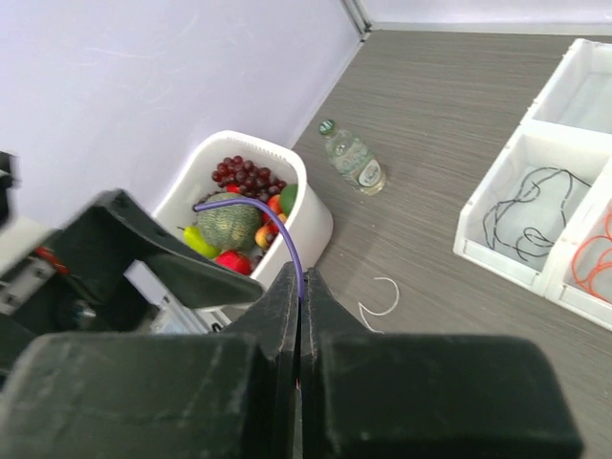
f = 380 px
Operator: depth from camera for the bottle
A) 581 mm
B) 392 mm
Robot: A
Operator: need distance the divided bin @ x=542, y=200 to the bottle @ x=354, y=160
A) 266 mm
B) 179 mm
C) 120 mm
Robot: A
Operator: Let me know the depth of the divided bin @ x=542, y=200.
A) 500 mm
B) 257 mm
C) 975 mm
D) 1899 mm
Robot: A
